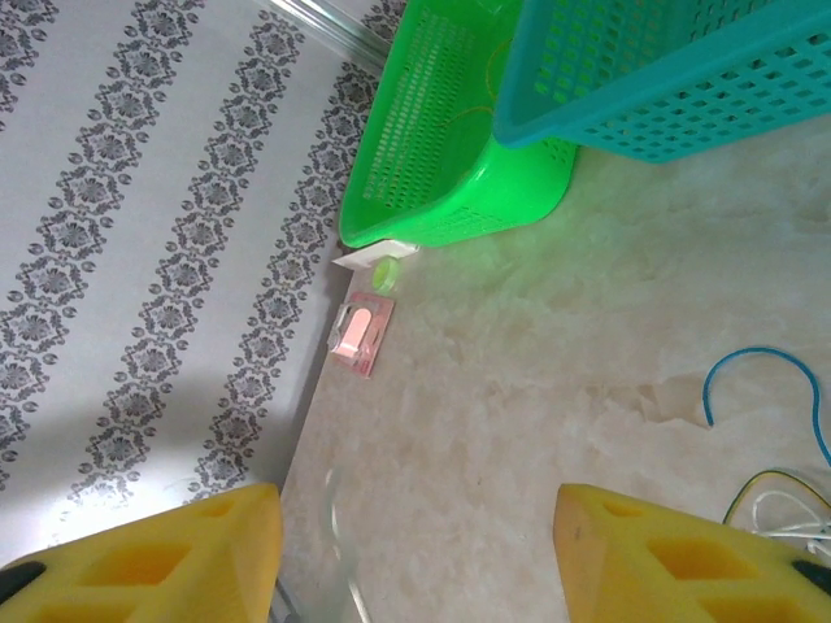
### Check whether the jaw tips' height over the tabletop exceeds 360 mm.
No.

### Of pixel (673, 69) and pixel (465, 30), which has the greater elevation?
Pixel (673, 69).

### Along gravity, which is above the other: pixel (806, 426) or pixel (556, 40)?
Pixel (556, 40).

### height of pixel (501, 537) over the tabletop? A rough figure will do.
0 mm.

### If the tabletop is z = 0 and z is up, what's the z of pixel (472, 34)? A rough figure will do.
23 mm.

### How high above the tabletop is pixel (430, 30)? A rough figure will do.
71 mm.

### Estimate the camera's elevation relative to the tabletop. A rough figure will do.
251 mm.

